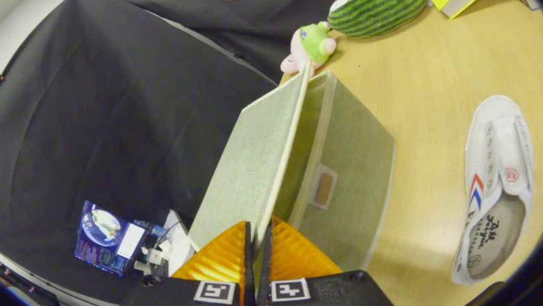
How far does the watermelon toy near (378, 4) lie from the point of view of this shot? Reply in plain English.
Answer: Close to 31.7cm.
Estimate the camera's range to the green storage box near (348, 168). Reply in plain English.
Answer: I'd say 20.7cm.
From where this photo was taken, how far away is pixel (97, 247)? Reply in plain English.
Answer: The depth is 68.6cm.
What depth does the camera see pixel (215, 146) at? Reply in plain English.
Answer: About 102.6cm from the camera.
Looking at this photo, is pixel (424, 120) farther from the camera than pixel (331, 167)? Write 1 for yes and 0 for no.
Answer: 1
Compute the depth of pixel (217, 65) in camera coordinates. Reply in plain English.
Answer: It's roughly 94.3cm from the lens.
Find out if pixel (219, 138) is farther than 220cm from the camera
Write 1 for yes and 0 for no.
Answer: 0
If I'm looking through this camera, how far away is pixel (214, 121)? Reply in plain English.
Answer: I'd estimate 99.6cm.
